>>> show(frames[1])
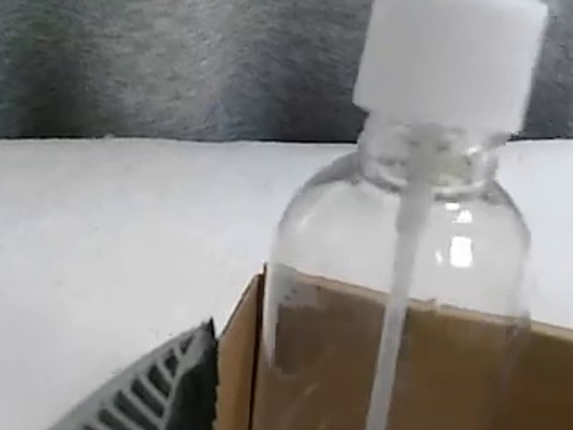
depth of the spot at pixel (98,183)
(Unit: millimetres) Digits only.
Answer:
279
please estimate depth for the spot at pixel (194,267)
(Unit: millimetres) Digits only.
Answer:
258
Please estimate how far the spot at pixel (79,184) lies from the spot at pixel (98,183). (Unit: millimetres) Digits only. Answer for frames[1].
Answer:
7
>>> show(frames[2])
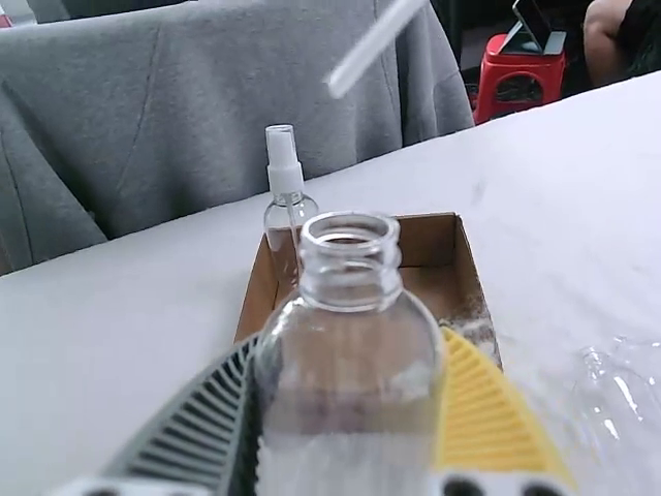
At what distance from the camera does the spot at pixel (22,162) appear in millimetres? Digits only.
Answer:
467
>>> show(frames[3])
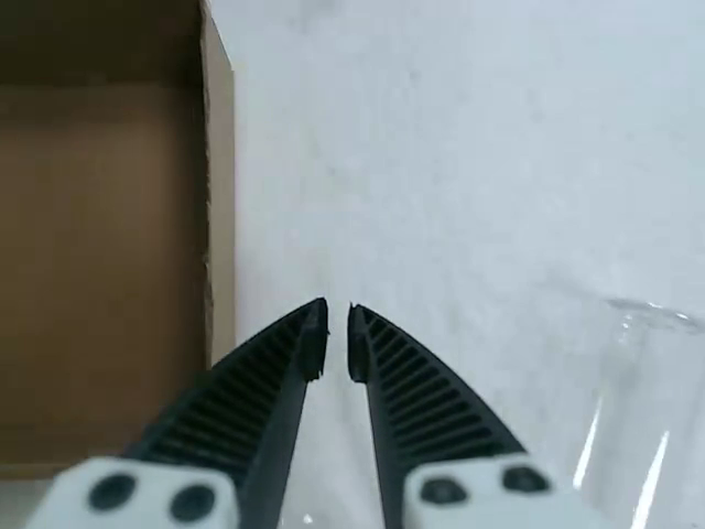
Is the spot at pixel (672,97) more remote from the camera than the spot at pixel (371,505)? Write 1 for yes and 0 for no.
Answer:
1
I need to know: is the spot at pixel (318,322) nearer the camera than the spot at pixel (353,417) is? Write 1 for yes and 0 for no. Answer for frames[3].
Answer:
1
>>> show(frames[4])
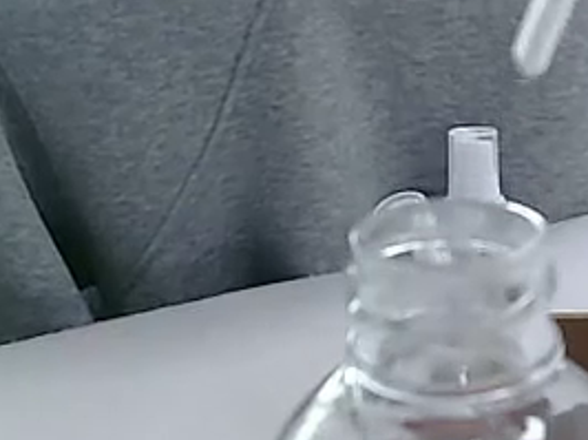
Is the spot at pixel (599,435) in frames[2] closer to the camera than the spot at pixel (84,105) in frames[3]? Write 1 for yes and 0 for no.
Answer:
0
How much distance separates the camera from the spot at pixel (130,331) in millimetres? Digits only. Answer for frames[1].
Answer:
233
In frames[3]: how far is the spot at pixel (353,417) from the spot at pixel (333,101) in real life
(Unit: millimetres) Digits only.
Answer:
136
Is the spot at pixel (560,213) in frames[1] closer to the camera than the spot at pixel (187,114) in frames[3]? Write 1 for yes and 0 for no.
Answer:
0
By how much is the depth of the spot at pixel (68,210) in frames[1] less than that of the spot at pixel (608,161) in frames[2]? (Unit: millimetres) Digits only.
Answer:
212
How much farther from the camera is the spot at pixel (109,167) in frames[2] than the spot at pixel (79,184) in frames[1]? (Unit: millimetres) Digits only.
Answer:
217
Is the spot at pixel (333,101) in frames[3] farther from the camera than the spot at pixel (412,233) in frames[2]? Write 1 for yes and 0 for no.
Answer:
0
